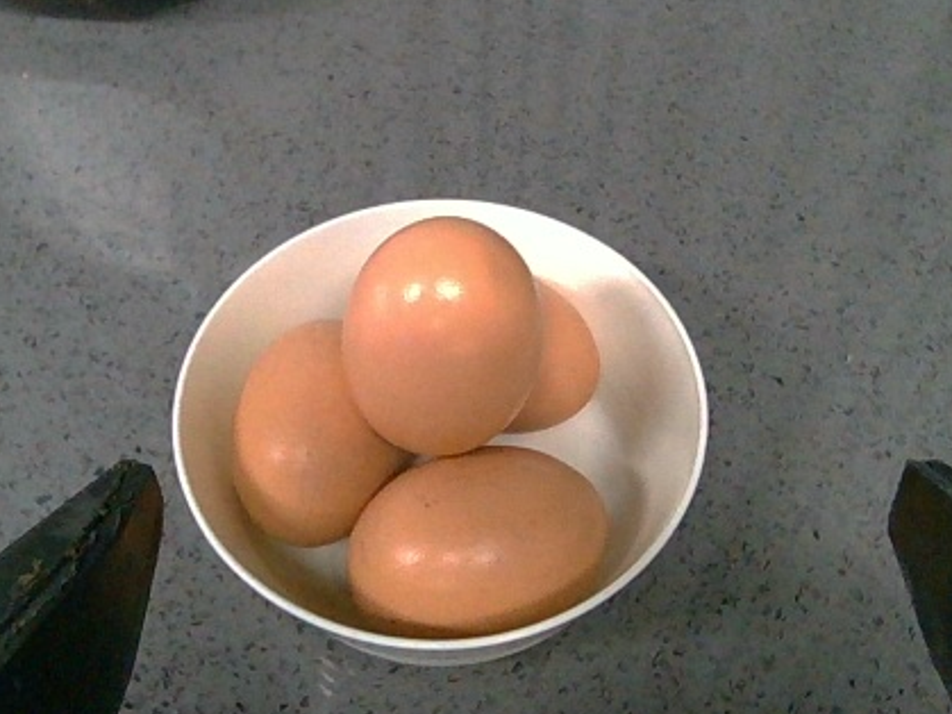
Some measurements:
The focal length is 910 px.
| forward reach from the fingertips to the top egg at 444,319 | 0.069 m |
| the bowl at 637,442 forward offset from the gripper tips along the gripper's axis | 0.094 m |
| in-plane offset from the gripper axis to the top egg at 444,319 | 0.006 m left, 0.022 m down |
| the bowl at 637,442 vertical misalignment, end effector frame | 0.073 m down |
